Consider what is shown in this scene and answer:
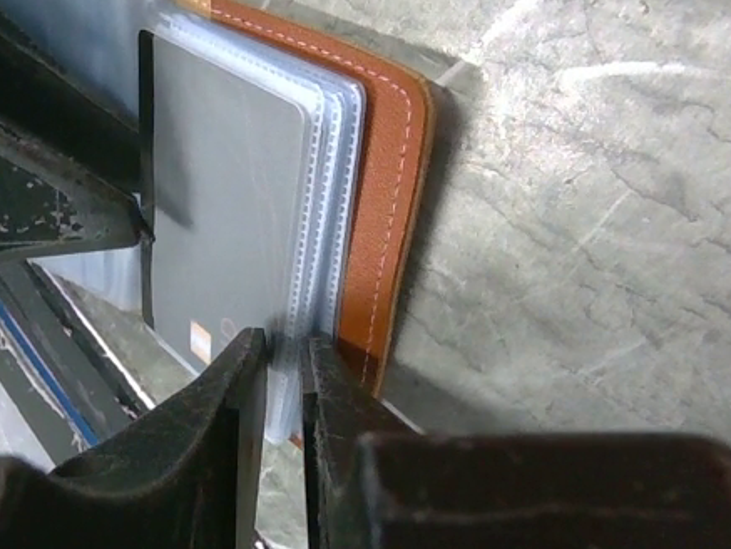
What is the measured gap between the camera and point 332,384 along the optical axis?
10.8 cm

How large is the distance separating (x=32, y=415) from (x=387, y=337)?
24.9cm

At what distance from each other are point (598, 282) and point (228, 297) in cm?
8.4

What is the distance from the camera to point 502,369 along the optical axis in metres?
0.12

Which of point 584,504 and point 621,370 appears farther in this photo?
point 621,370

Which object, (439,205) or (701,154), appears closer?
(701,154)

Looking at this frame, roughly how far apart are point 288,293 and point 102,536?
9.7cm

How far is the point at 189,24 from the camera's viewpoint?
13.4 cm

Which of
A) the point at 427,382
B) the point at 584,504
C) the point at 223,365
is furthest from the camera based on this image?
the point at 427,382

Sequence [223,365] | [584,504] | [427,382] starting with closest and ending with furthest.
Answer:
[584,504] → [223,365] → [427,382]

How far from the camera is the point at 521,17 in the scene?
0.10 meters

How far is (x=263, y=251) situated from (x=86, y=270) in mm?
83

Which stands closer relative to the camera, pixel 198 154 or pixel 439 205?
pixel 439 205

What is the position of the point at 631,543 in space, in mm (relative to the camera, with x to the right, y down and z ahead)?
(12, 13, 32)

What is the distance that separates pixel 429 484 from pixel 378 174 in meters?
0.09

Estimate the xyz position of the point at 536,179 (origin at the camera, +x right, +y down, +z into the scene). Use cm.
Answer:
(2.7, -1.5, 10.8)

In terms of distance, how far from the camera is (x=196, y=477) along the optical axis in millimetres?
68

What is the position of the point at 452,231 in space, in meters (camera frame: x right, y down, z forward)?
(0.016, -0.008, 0.122)

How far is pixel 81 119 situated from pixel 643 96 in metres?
0.12

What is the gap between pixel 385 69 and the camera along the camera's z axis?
11.3 centimetres

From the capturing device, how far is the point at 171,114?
145 mm

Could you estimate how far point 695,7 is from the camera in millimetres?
87

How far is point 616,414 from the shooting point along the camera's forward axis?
0.11 m
